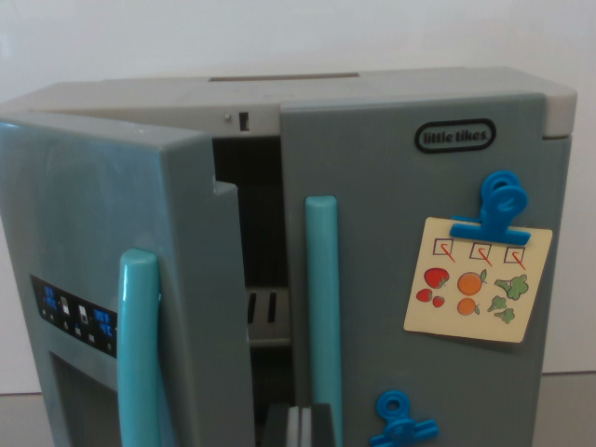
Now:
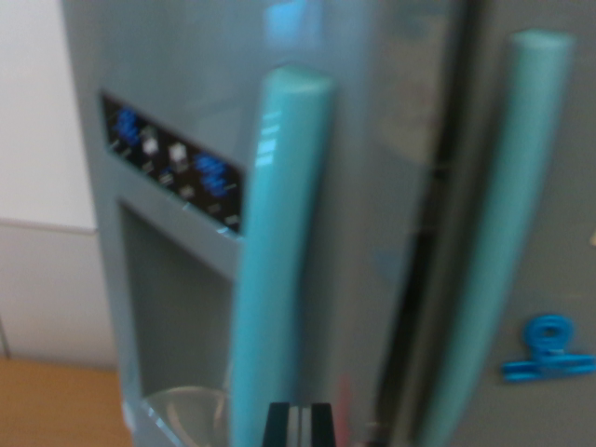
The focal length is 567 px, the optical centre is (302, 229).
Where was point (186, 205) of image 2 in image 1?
[92, 348]
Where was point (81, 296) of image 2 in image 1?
out of view
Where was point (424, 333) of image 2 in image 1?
hidden
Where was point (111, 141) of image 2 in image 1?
[40, 310]
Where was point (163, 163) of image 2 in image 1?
[73, 321]
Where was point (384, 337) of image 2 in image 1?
[250, 425]
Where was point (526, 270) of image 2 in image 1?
[363, 359]
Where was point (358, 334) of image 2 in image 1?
[219, 423]
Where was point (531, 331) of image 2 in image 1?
[382, 407]
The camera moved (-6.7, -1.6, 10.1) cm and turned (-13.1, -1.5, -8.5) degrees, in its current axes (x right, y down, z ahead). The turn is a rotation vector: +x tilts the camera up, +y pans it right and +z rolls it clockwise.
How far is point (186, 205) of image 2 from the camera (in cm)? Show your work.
In image 1: (92, 348)
Lens distortion: small
With the camera's turn undone = (92, 348) rotated by (13.1, 1.5, 8.5) degrees = (106, 186)
Shift in x = 106 - 186 = -80 px
Pixels from centre = 106 - 302 = -196 px
Depth = (focal length * move right - pixels from centre * move ahead) / shift = (567 * (-6.7) - (-196) * 10.1) / (-80) = (-3798.9 - (-1979.6)) / (-80) = -1819.3 / (-80) = 22.7 cm
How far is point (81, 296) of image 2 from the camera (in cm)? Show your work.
In image 1: out of view, so can't triangulate
Estimated depth ≈ 59.0 cm
